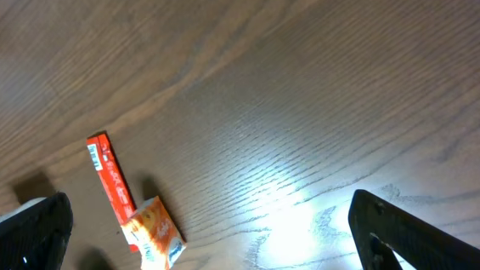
From the wrist camera's view, on which side of the gripper, left or right, could another object sit while sharing the red packet at (99, 146)'s side?
(1) left
(2) right
1
Someone directly in front of the camera, looking back at it, wants to face the red packet at (99, 146). Should they turn right or left?
(1) right
(2) left
1
